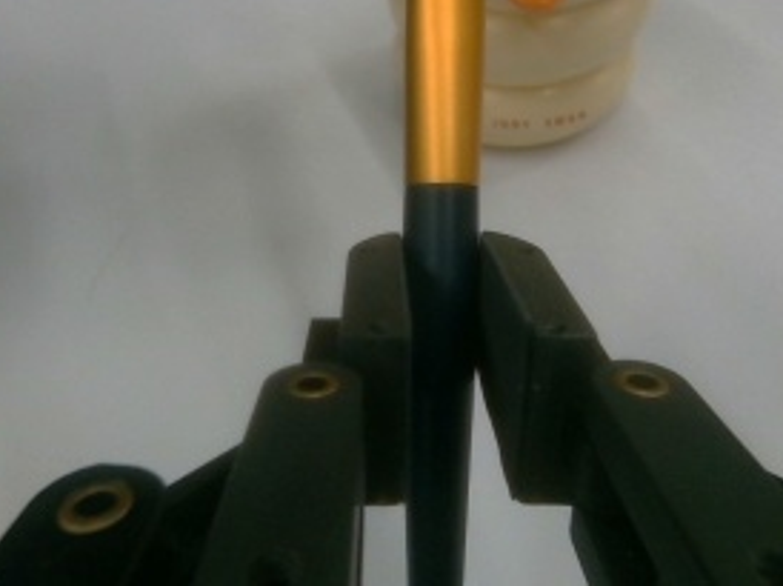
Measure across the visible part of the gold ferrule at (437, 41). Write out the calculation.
Real span ≈ 1.0 cm
Edge pixels: (406, 41), (480, 43)
Span in pixels = sqrt((480 - 406)^2 + (43 - 41)^2) = 74 px
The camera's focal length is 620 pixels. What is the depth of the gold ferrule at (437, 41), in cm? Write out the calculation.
Distance from the camera = focal length * real span / span in pixels = 620 * 1.0 / 74 = 8.4 cm
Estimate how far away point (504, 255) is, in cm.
8.7
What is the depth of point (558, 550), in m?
0.174
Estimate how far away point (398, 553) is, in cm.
17.7
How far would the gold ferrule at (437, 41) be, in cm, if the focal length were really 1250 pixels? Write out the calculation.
Distance from the camera = focal length * real span / span in pixels = 1250 * 1.0 / 74 = 16.9 cm
